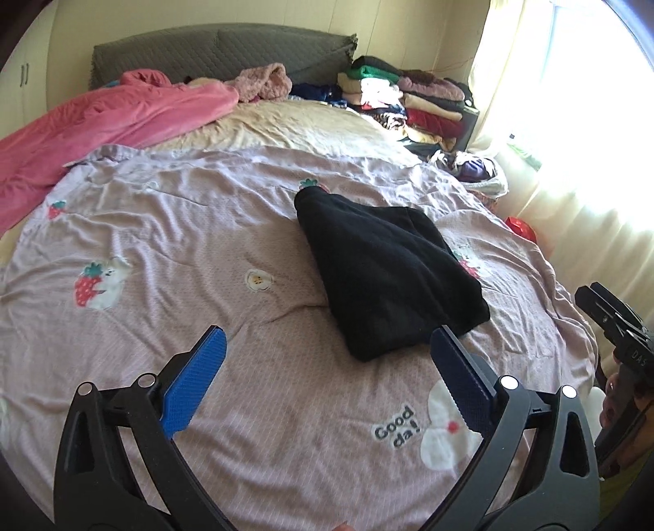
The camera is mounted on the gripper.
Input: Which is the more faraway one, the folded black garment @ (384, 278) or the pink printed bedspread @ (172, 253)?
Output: pink printed bedspread
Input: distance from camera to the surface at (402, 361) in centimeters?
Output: 23.7
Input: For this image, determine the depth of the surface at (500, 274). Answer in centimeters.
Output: 38.8
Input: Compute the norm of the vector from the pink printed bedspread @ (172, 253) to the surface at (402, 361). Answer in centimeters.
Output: 30.3
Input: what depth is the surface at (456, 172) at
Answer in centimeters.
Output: 136.5
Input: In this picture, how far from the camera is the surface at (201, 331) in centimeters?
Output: 22.0
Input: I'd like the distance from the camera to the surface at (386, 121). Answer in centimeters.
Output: 141.1
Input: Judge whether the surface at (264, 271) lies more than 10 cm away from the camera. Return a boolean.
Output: True
